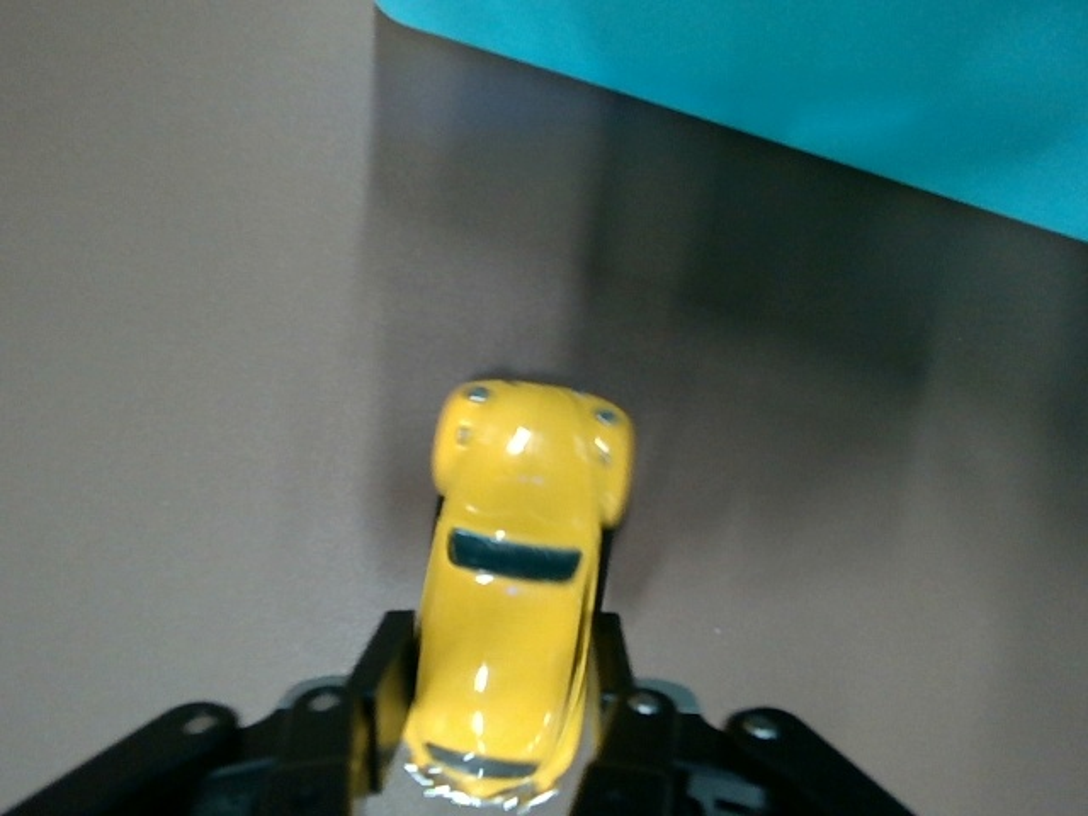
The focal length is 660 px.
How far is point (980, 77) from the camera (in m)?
0.108
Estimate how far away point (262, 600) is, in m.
0.182
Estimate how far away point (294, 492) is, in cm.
17.9
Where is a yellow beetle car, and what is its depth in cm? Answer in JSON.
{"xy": [531, 466], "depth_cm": 14.8}
